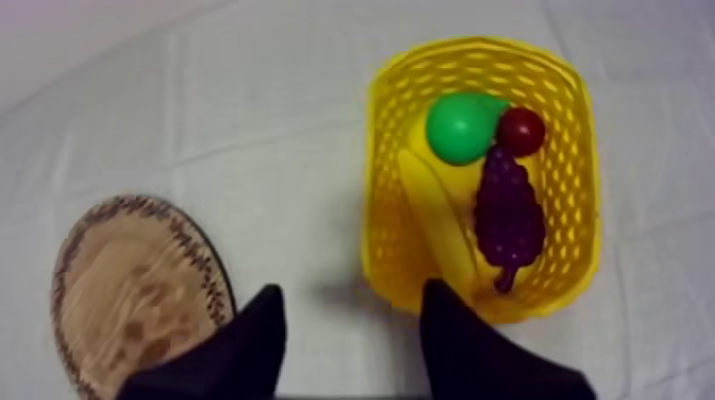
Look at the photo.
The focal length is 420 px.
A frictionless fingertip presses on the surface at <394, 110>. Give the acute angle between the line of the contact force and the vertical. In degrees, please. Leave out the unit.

78

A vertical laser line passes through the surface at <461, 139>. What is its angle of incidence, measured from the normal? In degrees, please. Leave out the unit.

28

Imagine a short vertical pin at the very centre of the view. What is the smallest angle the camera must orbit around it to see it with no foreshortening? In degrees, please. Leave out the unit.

77

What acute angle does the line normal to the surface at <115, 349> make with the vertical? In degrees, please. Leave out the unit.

2

